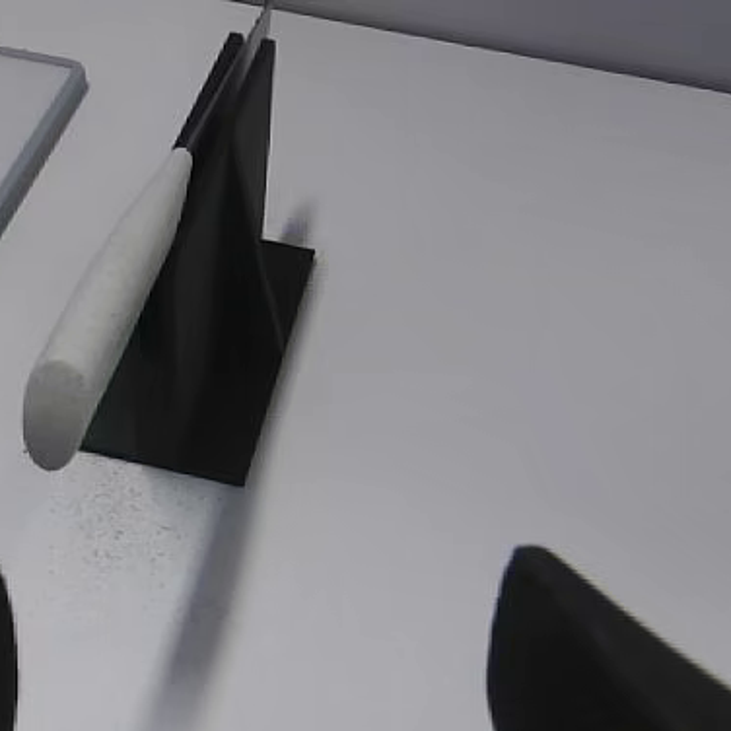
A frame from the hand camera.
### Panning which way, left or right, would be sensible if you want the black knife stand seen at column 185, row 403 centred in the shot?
left

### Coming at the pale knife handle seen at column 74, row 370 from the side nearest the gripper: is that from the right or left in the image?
right

